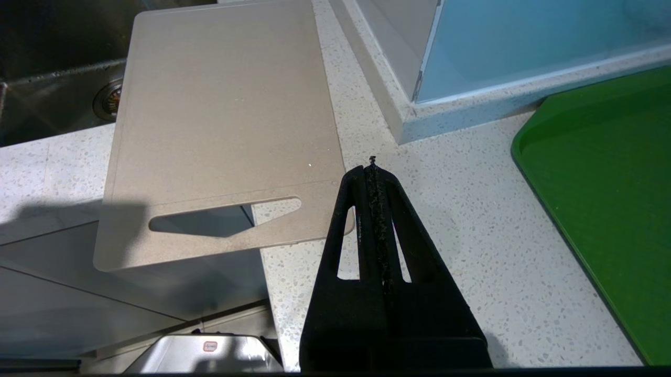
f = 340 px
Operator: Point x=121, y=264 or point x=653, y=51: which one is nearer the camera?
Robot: point x=121, y=264
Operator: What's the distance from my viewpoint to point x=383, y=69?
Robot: 34.4 cm
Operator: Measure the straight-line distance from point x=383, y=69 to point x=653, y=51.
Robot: 30.5 cm
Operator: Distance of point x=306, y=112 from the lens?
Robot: 38.1 cm
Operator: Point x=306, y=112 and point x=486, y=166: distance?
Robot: 20.2 cm
